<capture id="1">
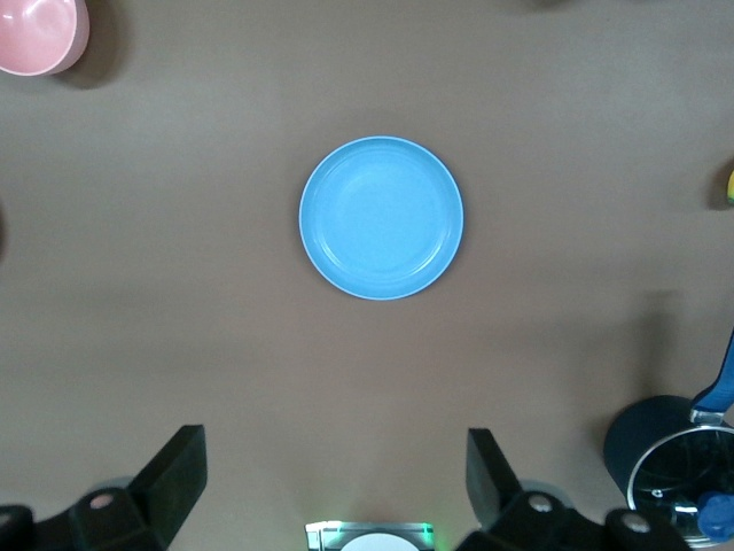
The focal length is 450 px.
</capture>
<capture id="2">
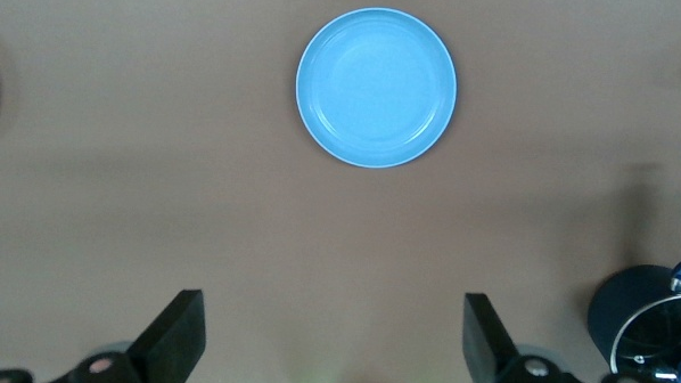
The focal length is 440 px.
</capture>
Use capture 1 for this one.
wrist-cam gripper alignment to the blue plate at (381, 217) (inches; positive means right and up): 1.1, 3.5
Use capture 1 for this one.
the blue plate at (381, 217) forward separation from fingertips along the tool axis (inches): 15.9
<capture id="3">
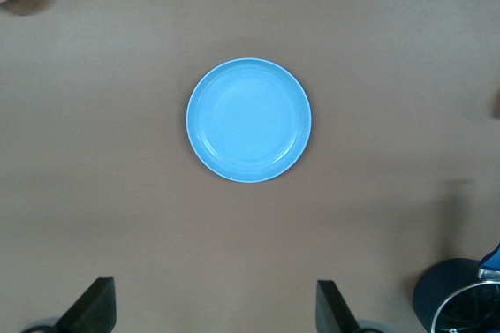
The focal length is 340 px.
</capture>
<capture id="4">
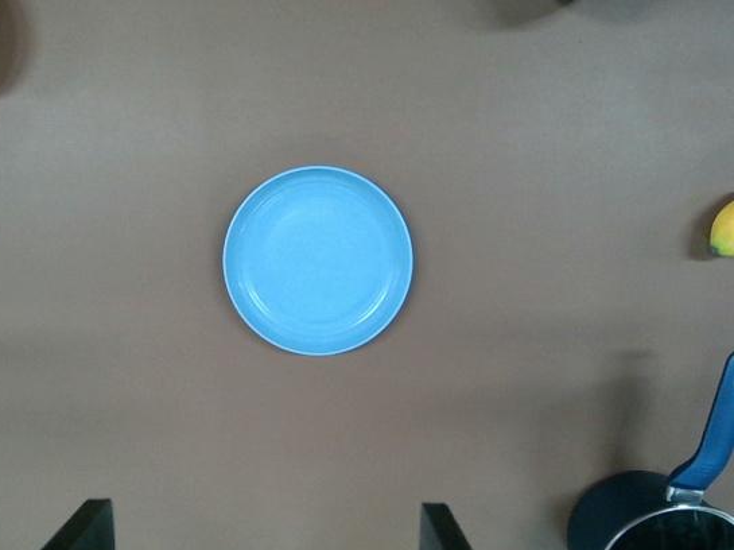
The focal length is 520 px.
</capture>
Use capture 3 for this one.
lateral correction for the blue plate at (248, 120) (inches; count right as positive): 1.0
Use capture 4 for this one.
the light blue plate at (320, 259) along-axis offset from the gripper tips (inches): 16.3
